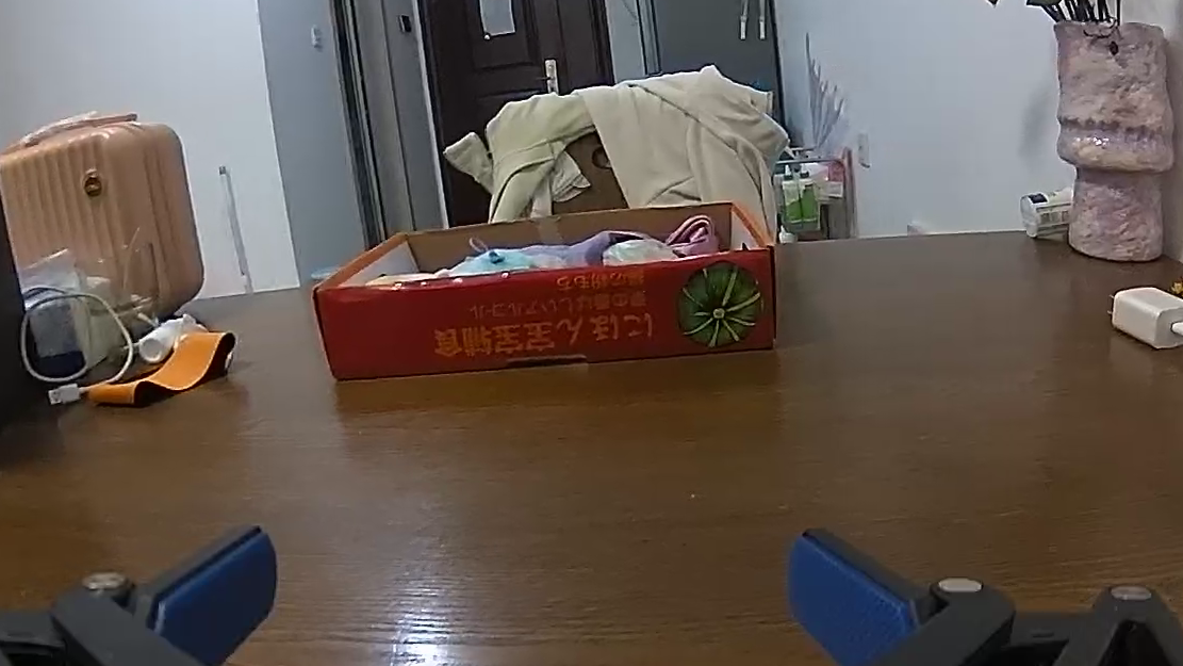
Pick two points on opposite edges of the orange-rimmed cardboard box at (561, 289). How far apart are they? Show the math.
Real size ≈ 32.5 cm
Edge pixels: (316, 309), (773, 272)
Apparent size = √((773 − 316)² + (309 − 272)²) = 458 px
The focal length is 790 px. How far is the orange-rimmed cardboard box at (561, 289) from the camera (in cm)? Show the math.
Distance from the camera = focal length × real size / apparent size = 790 × 32.5 / 458 = 56.1 cm
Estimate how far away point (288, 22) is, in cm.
306.0
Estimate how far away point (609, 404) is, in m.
0.481
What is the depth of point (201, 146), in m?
2.959
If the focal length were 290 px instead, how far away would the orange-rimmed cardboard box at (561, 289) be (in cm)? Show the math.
Distance from the camera = focal length × real size / apparent size = 290 × 32.5 / 458 = 20.6 cm
